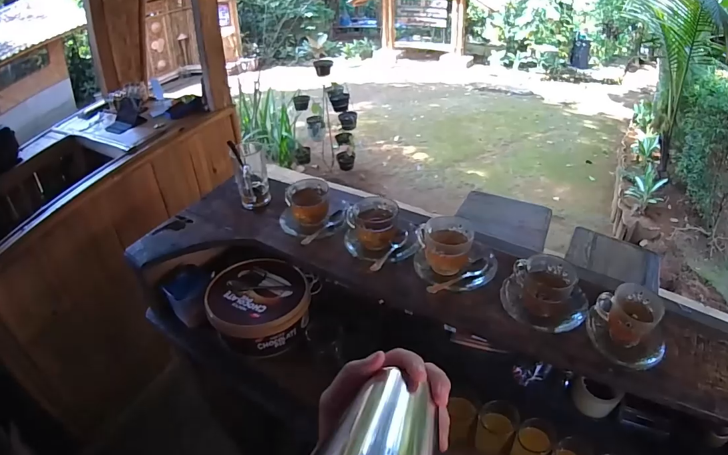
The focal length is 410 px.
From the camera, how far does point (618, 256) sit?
1.098 meters

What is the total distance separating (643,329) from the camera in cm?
46.2

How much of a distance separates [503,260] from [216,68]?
1372 mm

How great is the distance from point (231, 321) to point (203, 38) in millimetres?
1204

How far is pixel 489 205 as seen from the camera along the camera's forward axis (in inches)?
53.53

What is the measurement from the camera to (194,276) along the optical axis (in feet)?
2.501

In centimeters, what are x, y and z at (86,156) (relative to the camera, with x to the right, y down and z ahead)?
(-148.3, -40.5, 179.8)

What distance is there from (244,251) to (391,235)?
1.007 ft

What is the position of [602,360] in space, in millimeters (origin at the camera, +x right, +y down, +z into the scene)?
(333, 183, 484)

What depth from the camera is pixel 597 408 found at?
554mm

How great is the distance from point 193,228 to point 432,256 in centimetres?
50.6

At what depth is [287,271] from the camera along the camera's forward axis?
78.5 centimetres

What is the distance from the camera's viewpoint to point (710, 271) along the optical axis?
6.623 ft

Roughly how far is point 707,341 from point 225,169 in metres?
1.760

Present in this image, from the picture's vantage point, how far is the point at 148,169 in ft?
4.575

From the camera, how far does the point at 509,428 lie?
0.521 m

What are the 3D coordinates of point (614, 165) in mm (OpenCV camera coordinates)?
(2727, -744, 3895)
